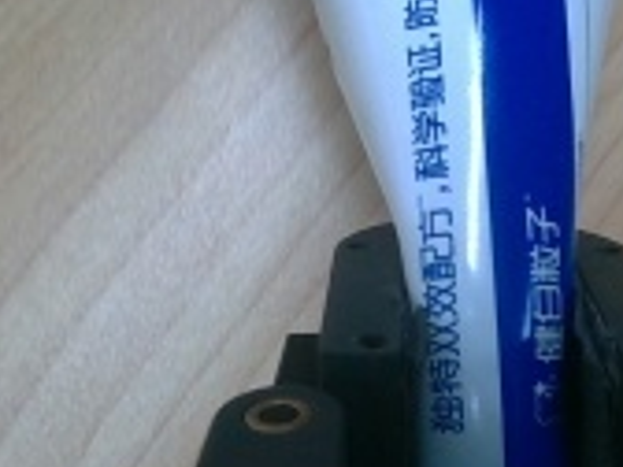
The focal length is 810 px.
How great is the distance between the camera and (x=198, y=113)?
13.3 centimetres

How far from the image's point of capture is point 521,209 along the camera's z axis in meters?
0.087

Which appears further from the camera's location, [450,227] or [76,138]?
[76,138]

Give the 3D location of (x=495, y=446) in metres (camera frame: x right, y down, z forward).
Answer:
(0.020, 0.023, 0.084)

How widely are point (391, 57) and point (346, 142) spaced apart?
4.1cm

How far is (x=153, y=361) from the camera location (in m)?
0.127

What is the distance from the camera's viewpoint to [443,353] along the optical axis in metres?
0.088

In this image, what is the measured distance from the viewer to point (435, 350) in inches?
3.47

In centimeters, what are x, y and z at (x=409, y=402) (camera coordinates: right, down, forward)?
(1.0, 1.7, 8.2)

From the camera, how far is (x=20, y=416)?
126 mm

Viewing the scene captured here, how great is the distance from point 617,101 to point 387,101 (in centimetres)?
6.0

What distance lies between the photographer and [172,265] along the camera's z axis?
129 millimetres

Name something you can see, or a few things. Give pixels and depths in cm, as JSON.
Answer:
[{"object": "tube", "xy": [495, 142], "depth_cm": 8.8}]

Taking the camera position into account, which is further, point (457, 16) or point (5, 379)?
point (5, 379)

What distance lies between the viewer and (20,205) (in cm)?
13.1

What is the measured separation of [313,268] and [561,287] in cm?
5.0
